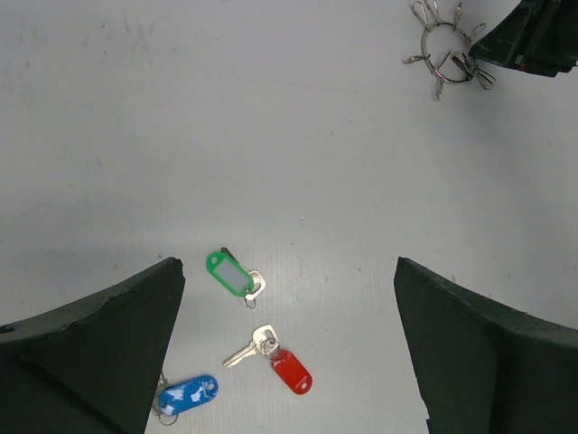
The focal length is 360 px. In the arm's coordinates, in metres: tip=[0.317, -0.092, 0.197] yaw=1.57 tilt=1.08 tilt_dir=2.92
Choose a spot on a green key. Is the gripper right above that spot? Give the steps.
Green key: at (230, 274)
Spot straight below the gripper: (217, 270)
Offset right in the picture: about 0.012 m
Offset up in the picture: about -0.003 m
Picture right, in the arm's axes = (cos(yaw), sin(yaw)) = (cos(1.57), sin(1.57)) = (0.001, 1.000)
Picture up, in the arm's axes = (-sin(yaw), cos(yaw)) = (-1.000, 0.001)
Move = offset right * picture right + offset up * picture up = 0.012 * (0.001, 1.000) + (-0.003) * (-1.000, 0.001) = (0.003, 0.012) m
Target = tip + move = (0.317, -0.092) + (0.003, 0.012) = (0.320, -0.080) m
Distance to move = sqrt(0.003^2 + 0.012^2) = 0.012 m
Lined up (within 0.02 m)? 0.012 < 0.02, so yes
